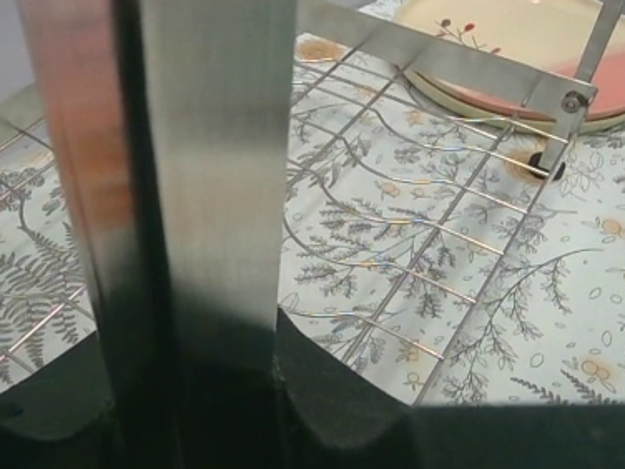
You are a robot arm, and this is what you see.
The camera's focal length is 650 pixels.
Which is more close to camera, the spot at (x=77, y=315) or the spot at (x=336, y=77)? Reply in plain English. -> Should be the spot at (x=77, y=315).
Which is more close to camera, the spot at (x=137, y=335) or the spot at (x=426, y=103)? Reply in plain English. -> Should be the spot at (x=137, y=335).
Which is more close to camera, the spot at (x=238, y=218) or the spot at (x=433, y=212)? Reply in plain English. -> Should be the spot at (x=238, y=218).
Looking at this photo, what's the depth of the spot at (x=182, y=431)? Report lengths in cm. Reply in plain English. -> The depth is 7.9 centimeters.
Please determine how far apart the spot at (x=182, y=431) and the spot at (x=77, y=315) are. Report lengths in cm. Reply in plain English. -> ~29.9 centimeters
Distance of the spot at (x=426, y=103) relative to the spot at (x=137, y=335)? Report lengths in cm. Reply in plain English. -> Roughly 48.1 centimeters.
